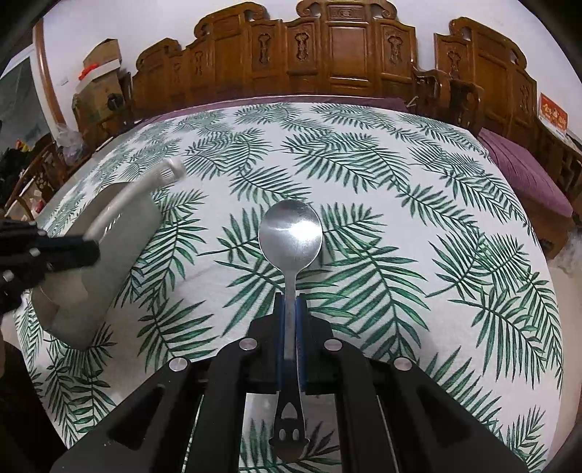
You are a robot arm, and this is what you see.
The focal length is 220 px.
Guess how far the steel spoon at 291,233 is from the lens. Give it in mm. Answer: 150 millimeters.
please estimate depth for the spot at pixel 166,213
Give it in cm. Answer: 26.1 centimeters.
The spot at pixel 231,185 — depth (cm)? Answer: 27.9 centimeters.
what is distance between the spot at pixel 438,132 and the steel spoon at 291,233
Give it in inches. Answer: 17.7 inches.
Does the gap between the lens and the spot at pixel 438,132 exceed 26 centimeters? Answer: Yes.
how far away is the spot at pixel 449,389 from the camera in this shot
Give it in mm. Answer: 104 millimeters.
